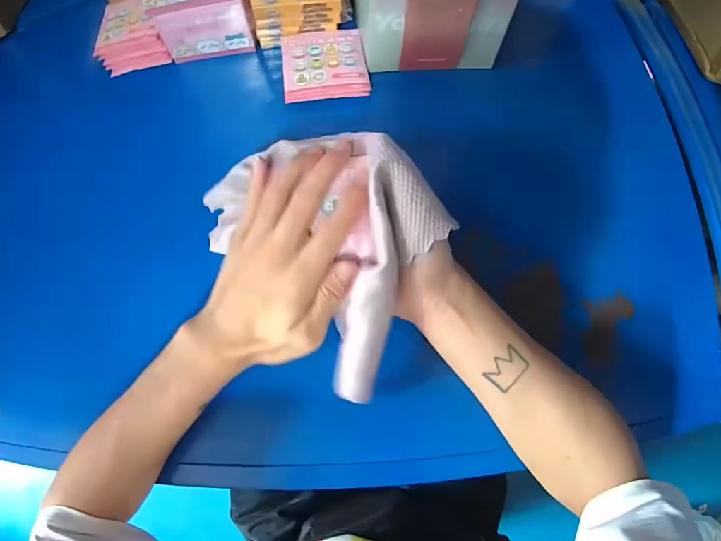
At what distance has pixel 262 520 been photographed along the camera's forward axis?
0.479 meters

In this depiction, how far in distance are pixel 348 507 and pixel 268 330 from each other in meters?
0.334

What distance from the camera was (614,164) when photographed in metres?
0.374

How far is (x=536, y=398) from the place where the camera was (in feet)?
0.890

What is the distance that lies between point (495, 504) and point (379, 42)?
1.959ft

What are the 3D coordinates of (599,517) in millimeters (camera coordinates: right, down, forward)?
(174, 170, 237)

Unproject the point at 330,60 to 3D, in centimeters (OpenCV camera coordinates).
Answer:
(-2.5, -20.0, 37.8)

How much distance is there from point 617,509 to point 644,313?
0.622 ft

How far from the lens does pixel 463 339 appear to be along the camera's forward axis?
0.287 meters

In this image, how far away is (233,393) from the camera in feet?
1.027

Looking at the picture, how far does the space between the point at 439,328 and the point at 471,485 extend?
35.1cm

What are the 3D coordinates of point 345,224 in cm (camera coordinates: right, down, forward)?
(-1.0, -3.1, 29.1)

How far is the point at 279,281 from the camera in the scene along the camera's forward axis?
0.279 m

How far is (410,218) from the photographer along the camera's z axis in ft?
0.894

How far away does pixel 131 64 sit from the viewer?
383 mm

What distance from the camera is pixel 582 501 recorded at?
10.24 inches
